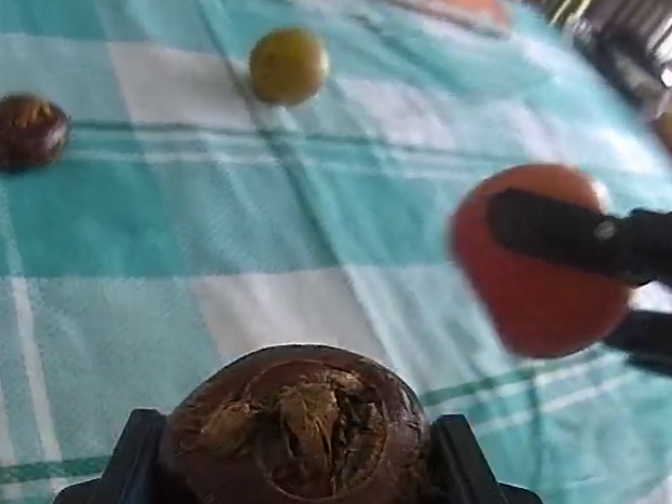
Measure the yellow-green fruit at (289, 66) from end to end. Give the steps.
Real size ≈ 4.8 cm
Opposite edges: (249, 66), (328, 66)
Size in pixels = 328 - 249 = 79 px
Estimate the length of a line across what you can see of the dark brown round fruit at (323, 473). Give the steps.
Real size ≈ 4.4 cm
Opposite edges: (159, 473), (428, 473)
Size in pixels = 428 - 159 = 269 px
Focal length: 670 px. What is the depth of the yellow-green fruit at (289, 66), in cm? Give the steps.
Depth = focal length × real size / size in pixels = 670 × 4.8 / 79 = 40.7 cm
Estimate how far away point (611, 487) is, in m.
0.32
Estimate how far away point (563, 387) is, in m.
0.36
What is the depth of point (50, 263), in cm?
25.9
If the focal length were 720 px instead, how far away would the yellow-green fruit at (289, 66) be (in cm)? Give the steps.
Depth = focal length × real size / size in pixels = 720 × 4.8 / 79 = 43.7 cm
